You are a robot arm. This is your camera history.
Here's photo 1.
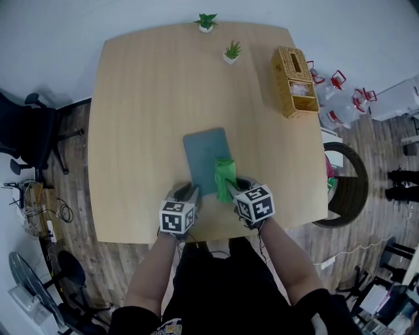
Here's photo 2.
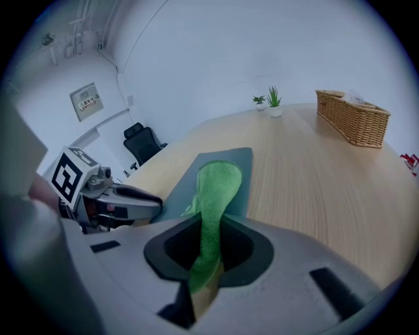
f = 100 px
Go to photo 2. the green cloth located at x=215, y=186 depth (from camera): 10.3 cm
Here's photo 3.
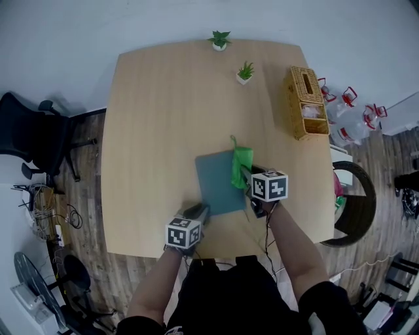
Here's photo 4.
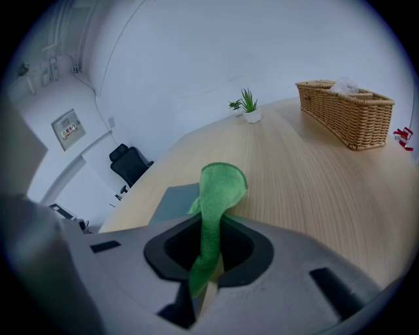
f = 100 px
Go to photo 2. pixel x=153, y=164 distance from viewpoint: 43.7 cm
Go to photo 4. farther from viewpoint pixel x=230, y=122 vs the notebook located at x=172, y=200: pixel x=230, y=122
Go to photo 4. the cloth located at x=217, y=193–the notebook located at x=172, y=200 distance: 14.5 cm
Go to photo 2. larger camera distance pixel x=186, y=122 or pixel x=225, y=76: pixel x=186, y=122
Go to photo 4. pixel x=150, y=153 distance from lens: 138.0 cm
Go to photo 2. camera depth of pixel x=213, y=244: 8.0 cm
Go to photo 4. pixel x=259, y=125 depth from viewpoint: 31.5 cm
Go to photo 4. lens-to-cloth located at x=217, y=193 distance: 10.2 cm
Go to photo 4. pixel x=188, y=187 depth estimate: 21.5 cm
